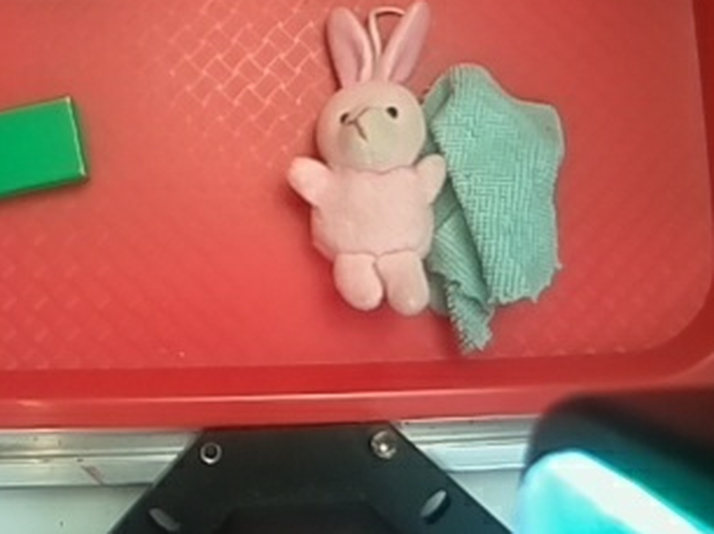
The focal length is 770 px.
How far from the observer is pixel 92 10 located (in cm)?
26.8

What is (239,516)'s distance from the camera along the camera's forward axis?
0.253 meters

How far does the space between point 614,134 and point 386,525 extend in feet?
0.546

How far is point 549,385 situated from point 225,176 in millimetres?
137

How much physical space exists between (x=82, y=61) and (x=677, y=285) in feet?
0.782

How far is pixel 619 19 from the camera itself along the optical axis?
30.2 cm

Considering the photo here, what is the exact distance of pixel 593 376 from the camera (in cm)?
29.2

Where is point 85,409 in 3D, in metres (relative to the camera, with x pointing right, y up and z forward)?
(-0.092, -0.050, 0.258)

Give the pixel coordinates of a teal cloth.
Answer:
(493, 201)

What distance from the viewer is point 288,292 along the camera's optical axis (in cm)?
28.1

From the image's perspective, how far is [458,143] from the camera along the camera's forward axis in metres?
0.259

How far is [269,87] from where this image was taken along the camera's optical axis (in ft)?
0.917

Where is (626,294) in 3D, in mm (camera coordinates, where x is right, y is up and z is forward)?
(101, -10, 303)

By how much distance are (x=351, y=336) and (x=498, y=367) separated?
0.177 ft

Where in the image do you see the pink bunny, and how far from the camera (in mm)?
[367,176], 253 mm

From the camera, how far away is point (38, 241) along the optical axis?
266 millimetres
